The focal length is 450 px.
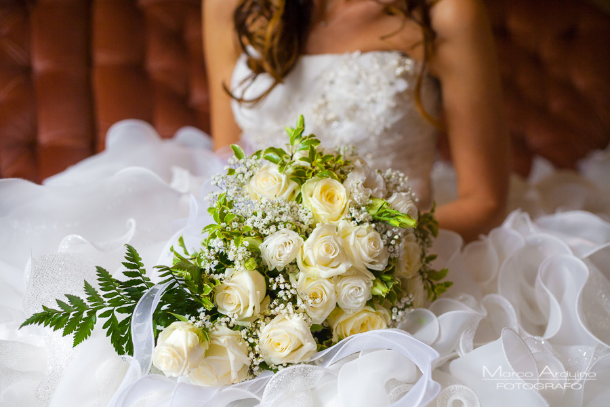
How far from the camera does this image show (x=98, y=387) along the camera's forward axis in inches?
24.1

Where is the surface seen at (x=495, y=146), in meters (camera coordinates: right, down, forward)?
(0.50, -0.15, 1.20)

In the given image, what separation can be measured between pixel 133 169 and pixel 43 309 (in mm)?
365

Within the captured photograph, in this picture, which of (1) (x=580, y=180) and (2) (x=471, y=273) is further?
(1) (x=580, y=180)

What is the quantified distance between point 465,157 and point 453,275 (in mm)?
439

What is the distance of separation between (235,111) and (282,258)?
2.82 feet

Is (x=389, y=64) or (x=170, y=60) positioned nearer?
(x=389, y=64)

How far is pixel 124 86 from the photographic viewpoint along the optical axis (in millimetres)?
1676

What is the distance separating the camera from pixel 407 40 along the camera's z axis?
1217mm

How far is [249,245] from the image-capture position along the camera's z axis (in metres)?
0.60

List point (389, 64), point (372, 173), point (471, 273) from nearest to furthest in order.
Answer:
point (372, 173)
point (471, 273)
point (389, 64)

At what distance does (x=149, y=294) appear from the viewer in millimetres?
583

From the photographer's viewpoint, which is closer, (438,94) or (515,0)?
(438,94)

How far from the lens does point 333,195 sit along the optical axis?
63cm

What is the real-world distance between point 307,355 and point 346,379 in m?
0.06

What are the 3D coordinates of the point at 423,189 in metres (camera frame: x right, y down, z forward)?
(0.34, -0.04, 1.29)

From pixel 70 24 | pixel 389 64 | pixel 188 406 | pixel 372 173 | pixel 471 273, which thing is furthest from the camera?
pixel 70 24

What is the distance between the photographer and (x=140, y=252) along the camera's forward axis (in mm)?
740

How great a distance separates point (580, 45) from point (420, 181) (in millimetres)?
1165

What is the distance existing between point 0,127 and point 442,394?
164cm

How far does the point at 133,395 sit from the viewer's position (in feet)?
1.82

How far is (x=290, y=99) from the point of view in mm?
1236

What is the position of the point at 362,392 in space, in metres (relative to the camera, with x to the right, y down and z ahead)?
(0.08, 0.25, 0.60)
